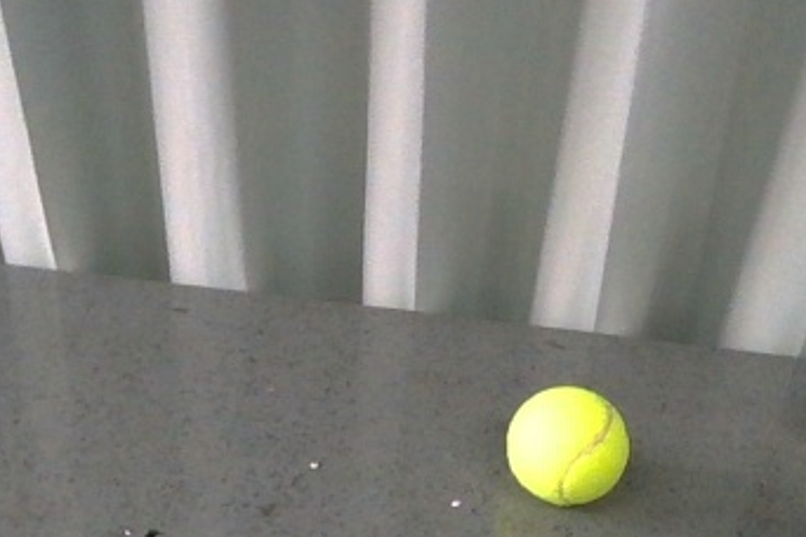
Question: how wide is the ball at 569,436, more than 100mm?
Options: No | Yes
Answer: No

